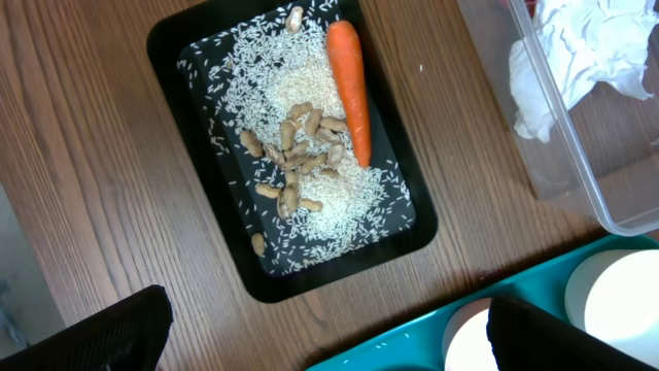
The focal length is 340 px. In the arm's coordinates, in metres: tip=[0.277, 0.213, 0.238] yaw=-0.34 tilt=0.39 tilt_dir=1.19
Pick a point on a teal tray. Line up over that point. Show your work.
Teal tray: pixel (406, 349)
Where the gripper would land: (324, 204)
Error right in the picture ~ 0.088 m
Error up in the picture ~ -0.151 m
Picture right, in the arm's axes = (cos(yaw), sin(yaw)) = (cos(-0.34), sin(-0.34)) = (0.943, -0.333)
Picture up, in the arm's axes = (-sin(yaw), cos(yaw)) = (0.333, 0.943)
Move = error right * picture right + error up * picture up = 0.088 * (0.943, -0.333) + (-0.151) * (0.333, 0.943) = (0.033, -0.172) m
Target = tip + move = (0.277, 0.213) + (0.033, -0.172) = (0.310, 0.041) m
Distance to move = sqrt(0.033**2 + (-0.172)**2) = 0.175 m
Lined up before moving (within 0.02 m)? 0.175 >= 0.02, so no
